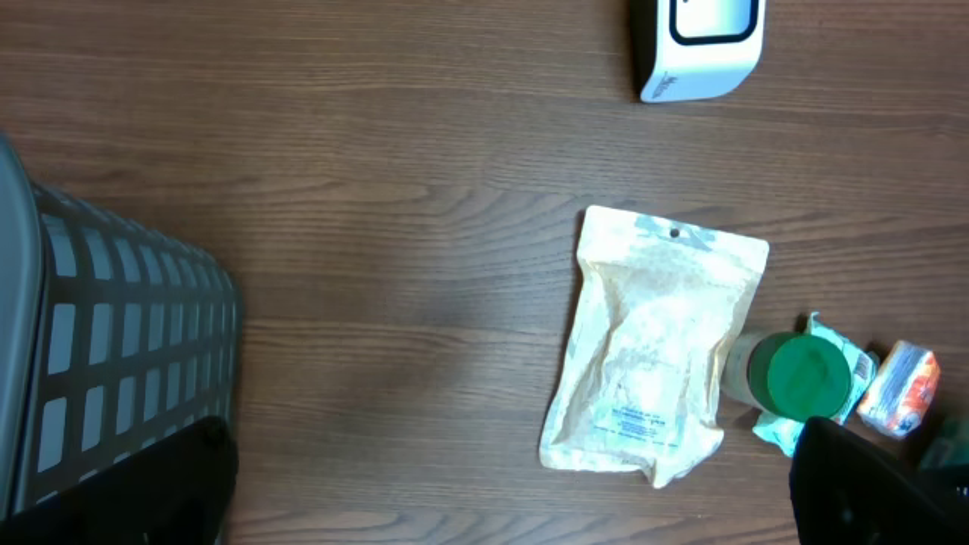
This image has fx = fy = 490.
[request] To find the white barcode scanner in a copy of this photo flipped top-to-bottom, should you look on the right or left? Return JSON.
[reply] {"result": "right"}
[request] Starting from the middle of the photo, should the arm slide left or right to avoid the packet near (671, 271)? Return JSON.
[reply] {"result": "left"}
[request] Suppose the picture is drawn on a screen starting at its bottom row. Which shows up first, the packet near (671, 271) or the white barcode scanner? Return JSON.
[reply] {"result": "the packet"}
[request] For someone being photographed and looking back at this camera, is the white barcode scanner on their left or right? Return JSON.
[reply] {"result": "left"}
